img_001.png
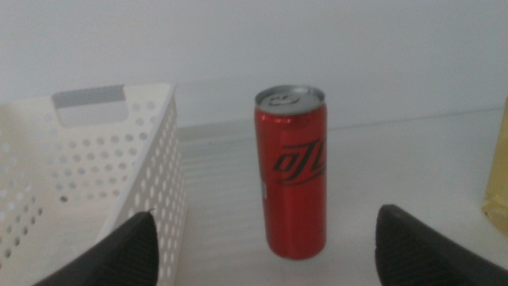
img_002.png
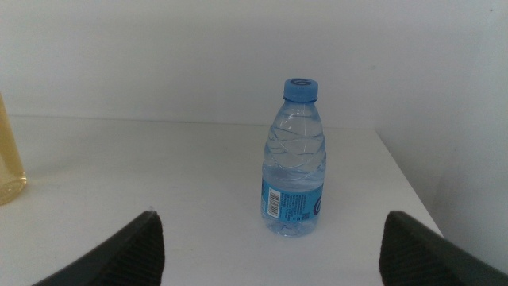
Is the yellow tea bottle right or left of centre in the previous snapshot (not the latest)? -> Right.
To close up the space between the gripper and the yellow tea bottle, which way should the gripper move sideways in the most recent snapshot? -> Left.
